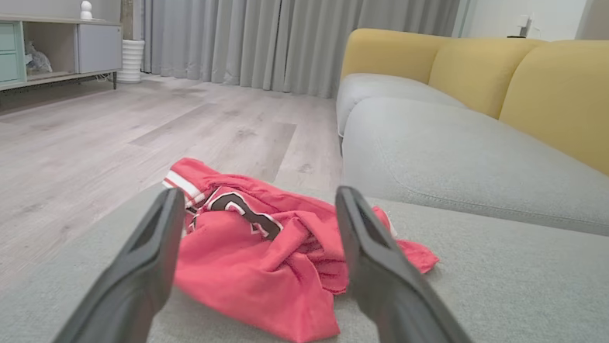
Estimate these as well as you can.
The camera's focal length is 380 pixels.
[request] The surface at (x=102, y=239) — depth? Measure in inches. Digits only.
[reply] 13.9
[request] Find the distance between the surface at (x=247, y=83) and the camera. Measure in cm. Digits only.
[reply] 377.1
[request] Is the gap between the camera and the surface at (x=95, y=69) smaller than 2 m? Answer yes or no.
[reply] No
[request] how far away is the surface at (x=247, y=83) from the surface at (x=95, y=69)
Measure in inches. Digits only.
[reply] 62.9
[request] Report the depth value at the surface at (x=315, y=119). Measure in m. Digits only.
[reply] 2.708
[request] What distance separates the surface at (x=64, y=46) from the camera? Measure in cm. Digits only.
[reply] 222.2
